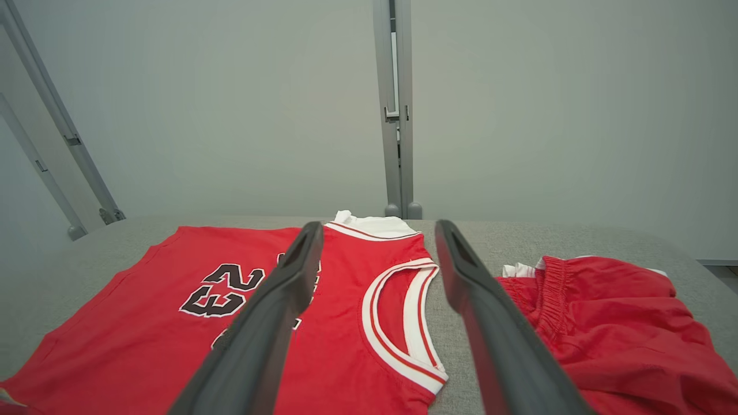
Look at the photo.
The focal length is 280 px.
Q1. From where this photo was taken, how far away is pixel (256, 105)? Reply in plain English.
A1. Looks like 26 inches.

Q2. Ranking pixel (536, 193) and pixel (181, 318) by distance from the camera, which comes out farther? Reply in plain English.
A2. Pixel (536, 193) is further.

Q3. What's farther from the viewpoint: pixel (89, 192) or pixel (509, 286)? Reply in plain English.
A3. Pixel (89, 192).

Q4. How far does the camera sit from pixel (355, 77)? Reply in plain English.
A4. Somewhere near 24 inches.

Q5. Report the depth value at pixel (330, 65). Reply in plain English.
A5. Its depth is about 24 inches.

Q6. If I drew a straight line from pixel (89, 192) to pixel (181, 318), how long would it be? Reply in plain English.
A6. It comes to 34 inches.

